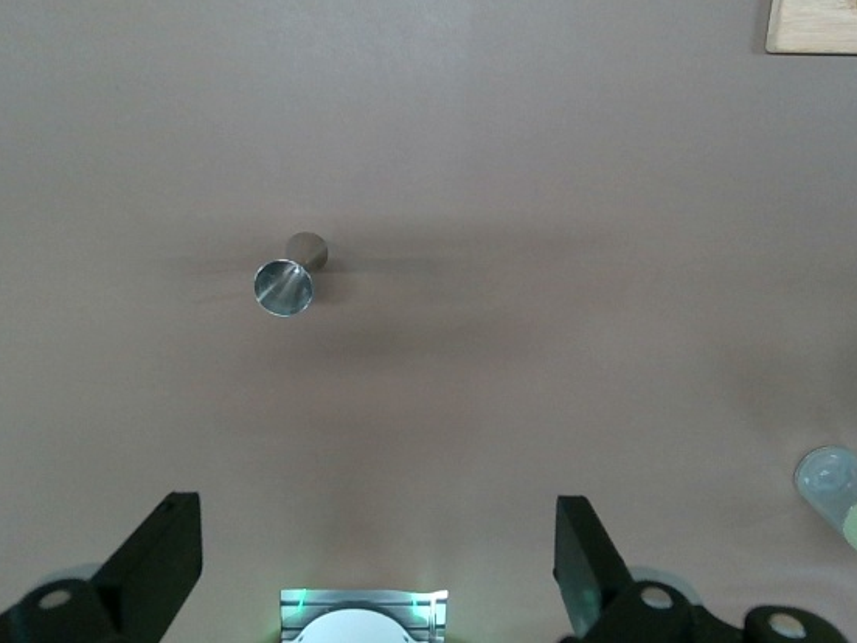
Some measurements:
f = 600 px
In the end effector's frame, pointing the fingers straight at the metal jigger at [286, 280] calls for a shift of 9.6 cm to the left and 3.2 cm up.
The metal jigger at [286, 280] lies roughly 33.1 cm from the fingertips.
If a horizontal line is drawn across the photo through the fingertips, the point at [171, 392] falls above it.
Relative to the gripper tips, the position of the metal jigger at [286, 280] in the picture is higher.
